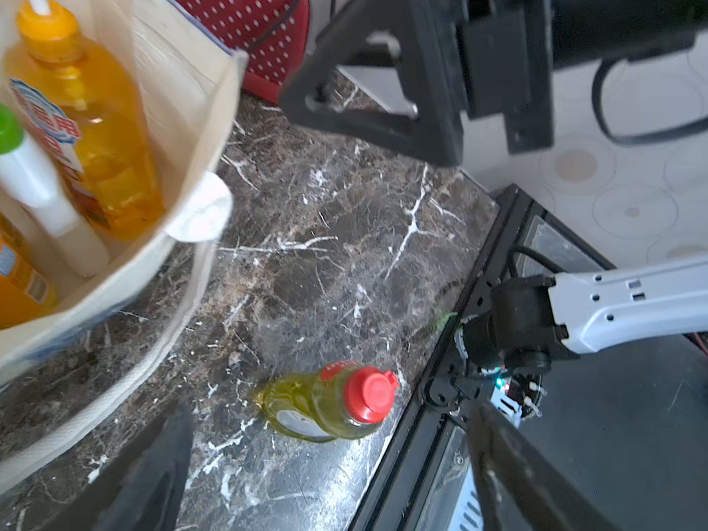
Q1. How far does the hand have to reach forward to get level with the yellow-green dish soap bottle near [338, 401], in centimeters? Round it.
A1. 9cm forward.

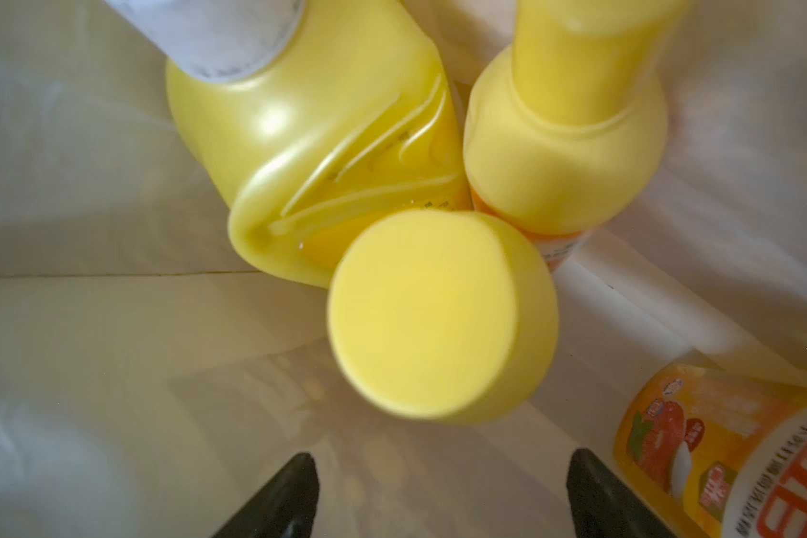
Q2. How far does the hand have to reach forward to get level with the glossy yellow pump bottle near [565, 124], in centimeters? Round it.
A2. 1cm forward.

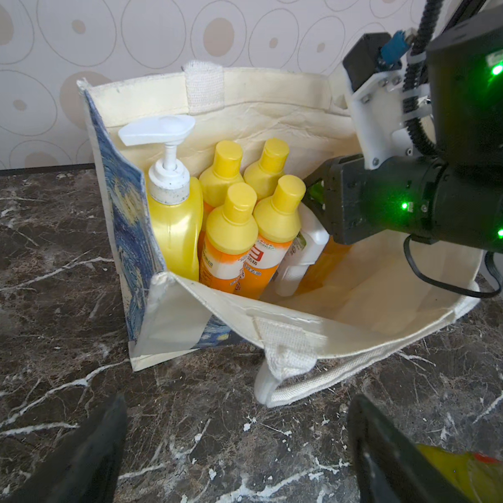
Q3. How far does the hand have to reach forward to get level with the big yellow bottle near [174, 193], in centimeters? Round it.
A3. 17cm forward.

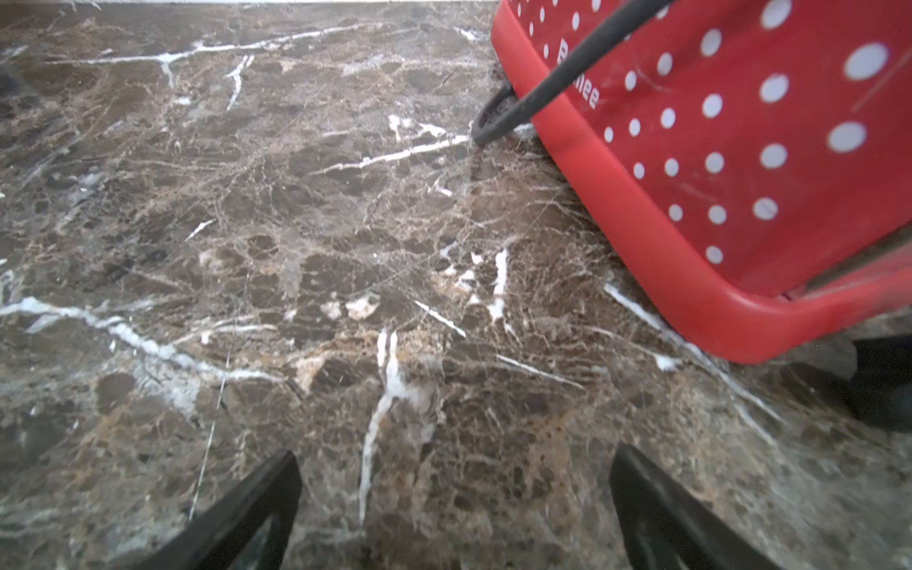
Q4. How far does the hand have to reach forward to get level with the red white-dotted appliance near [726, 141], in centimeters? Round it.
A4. 5cm forward.

